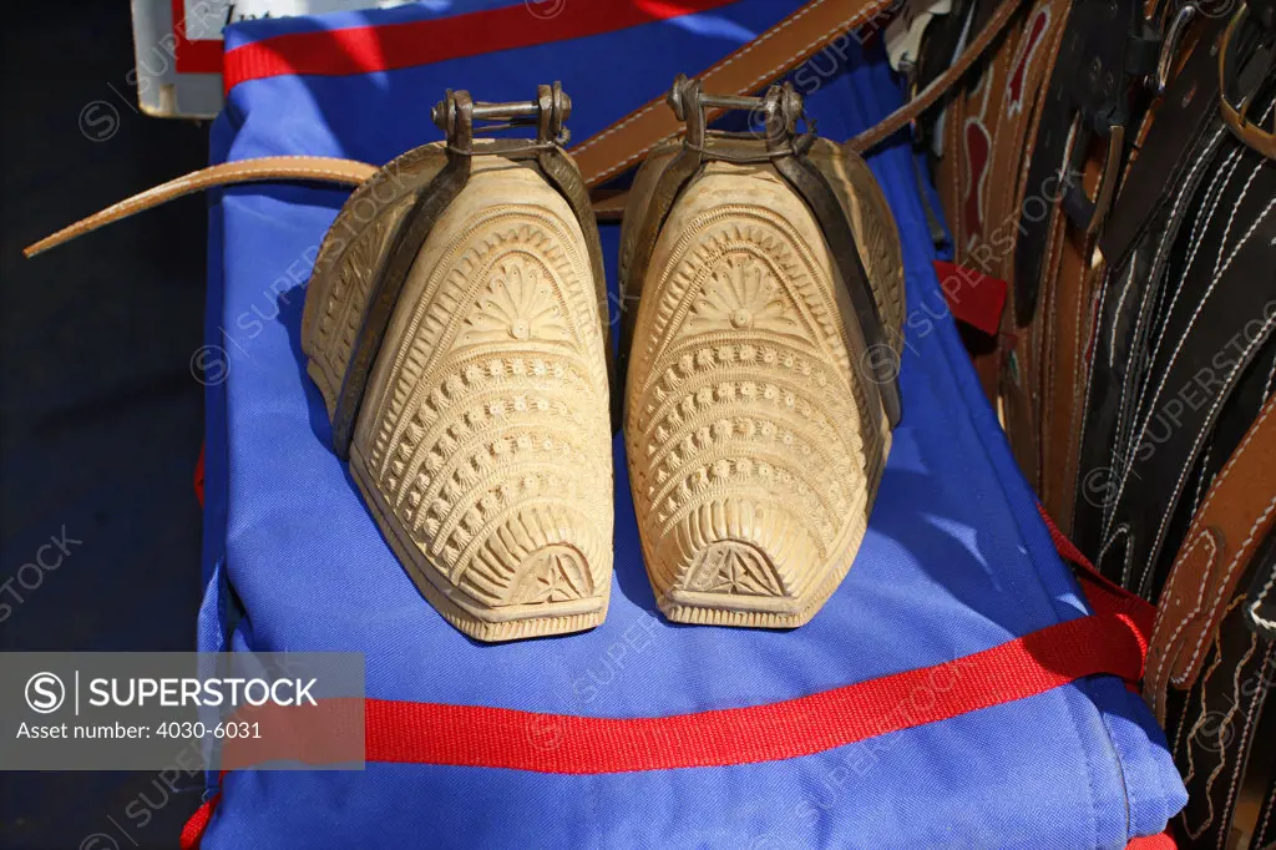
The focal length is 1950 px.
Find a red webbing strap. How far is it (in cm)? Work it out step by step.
Position in the image: (764, 721)
Edge pixels: (198, 811), (1139, 651)
Size in the image = √((1139 - 198)² + (811 - 651)²) = 955 px
Physical size ≈ 38.6 cm
Distance from the camera = focal length · physical size / size in the image = 1950 · 38.6 / 955 = 78.8 cm
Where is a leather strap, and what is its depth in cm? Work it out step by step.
Position in the image: (213, 180)
Edge pixels: (21, 252), (374, 167)
Size in the image = √((374 - 21)² + (252 - 167)²) = 363 px
Physical size ≈ 18.4 cm
Distance from the camera = focal length · physical size / size in the image = 1950 · 18.4 / 363 = 98.8 cm
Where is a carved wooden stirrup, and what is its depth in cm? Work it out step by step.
Position in the image: (475, 372)
Edge pixels: (444, 100), (506, 636)
Size in the image = √((506 - 444)² + (636 - 100)²) = 540 px
Physical size ≈ 22.5 cm
Distance from the camera = focal length · physical size / size in the image = 1950 · 22.5 / 540 = 81.2 cm
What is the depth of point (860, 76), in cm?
108.5
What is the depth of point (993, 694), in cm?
79.7
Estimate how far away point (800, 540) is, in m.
0.79
